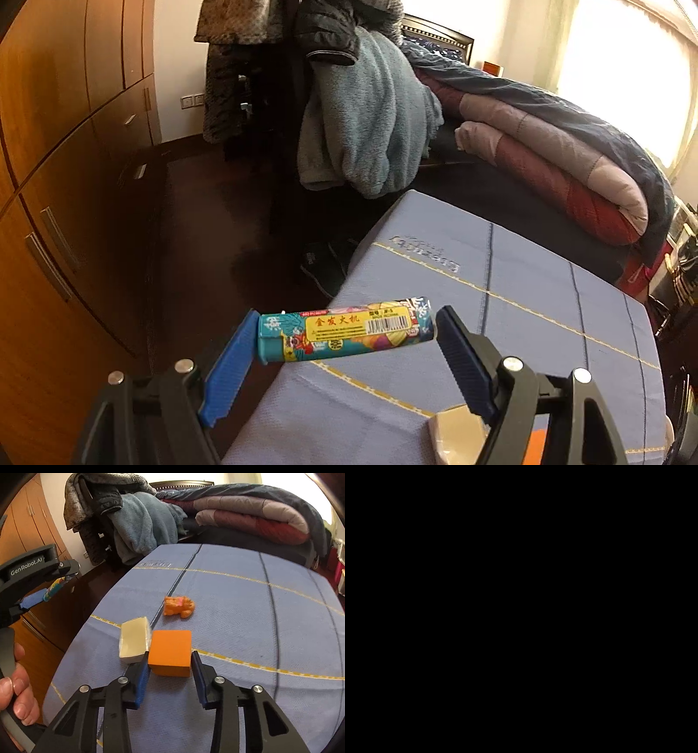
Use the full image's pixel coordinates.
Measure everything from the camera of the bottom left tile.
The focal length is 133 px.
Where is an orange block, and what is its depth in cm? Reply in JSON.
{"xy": [170, 651], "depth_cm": 10.7}
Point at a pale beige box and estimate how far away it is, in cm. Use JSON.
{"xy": [133, 640], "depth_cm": 14.7}
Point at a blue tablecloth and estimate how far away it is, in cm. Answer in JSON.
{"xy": [258, 624], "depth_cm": 14.5}
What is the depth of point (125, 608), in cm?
21.5
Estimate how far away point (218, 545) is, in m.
0.31
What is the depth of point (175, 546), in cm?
35.2
